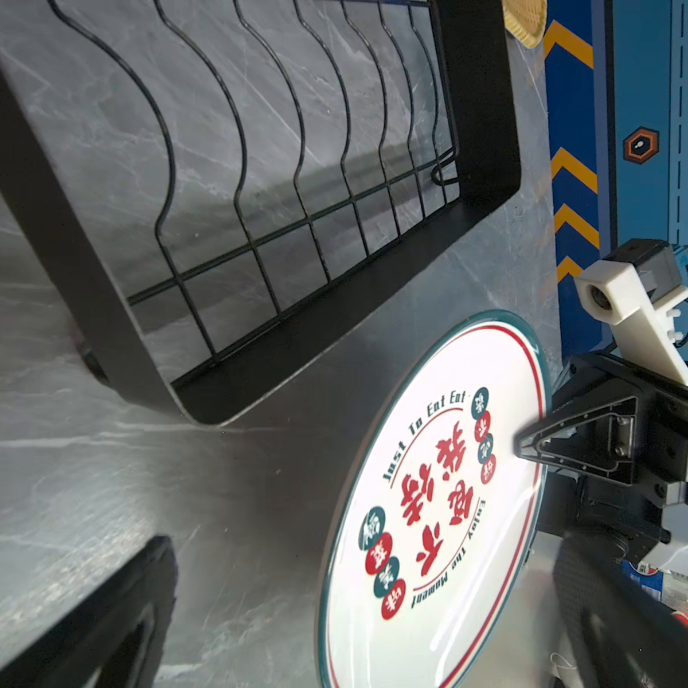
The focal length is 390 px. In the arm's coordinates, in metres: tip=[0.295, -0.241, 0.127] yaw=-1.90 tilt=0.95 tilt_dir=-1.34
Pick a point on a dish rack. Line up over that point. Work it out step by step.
Dish rack: at (71, 249)
Going straight down, the gripper lands at: (172, 458)
Offset right in the image ≈ -0.047 m
Offset up in the image ≈ 0.070 m
Image right, in the arm's axes = (cos(yaw), sin(yaw)) = (cos(-1.90), sin(-1.90)) = (-0.323, -0.946)
Image up, in the arm's axes = (-sin(yaw), cos(yaw)) = (0.946, -0.323)
Move = offset right × image right + offset up × image up = -0.047 × (-0.323, -0.946) + 0.070 × (0.946, -0.323) = (0.081, 0.022) m
Goal = tip + move = (0.295, -0.241) + (0.081, 0.022) = (0.376, -0.219) m
Length of the move = √(0.081² + 0.022²) = 0.084 m
Lined up already (within 0.02 m)? 0.084 ≥ 0.02, so no
